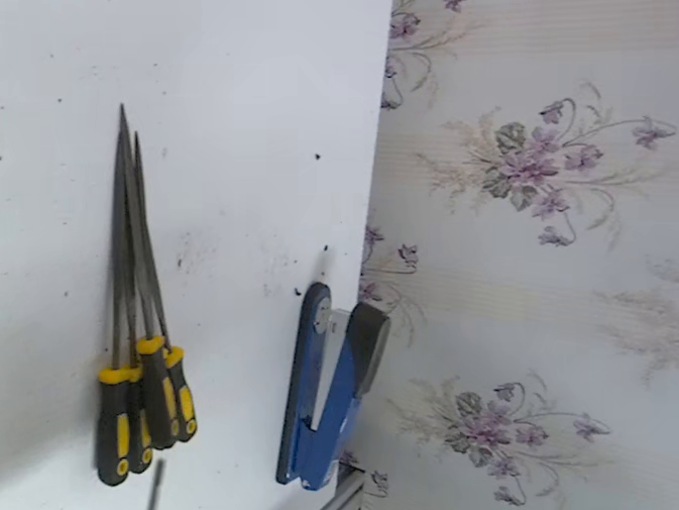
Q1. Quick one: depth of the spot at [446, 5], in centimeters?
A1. 69.2 cm.

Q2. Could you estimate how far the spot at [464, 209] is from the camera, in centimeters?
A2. 71.3 cm.

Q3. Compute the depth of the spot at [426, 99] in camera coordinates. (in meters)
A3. 0.709 m.

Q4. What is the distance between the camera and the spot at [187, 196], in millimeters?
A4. 394 mm.

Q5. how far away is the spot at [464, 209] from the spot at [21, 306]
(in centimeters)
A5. 49.7 cm.

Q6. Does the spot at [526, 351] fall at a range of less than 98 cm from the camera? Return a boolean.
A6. True

